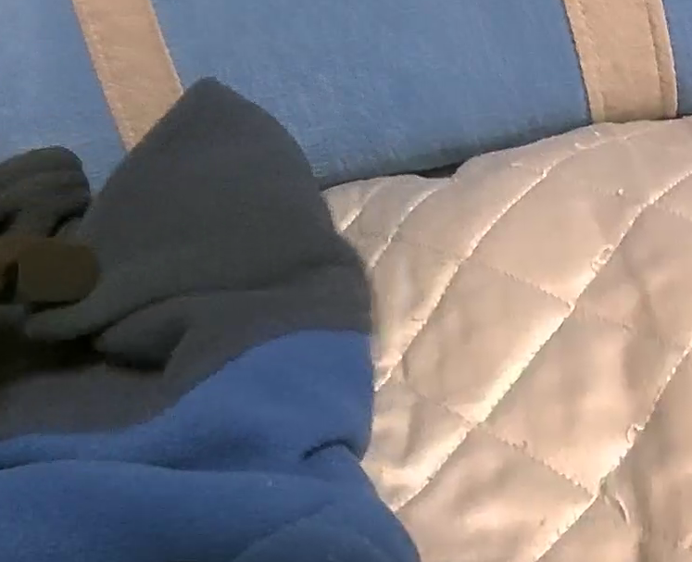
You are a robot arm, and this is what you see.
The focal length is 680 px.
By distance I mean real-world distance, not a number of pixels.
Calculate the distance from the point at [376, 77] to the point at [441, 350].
Roughly 150 mm
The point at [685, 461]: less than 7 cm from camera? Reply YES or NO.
NO
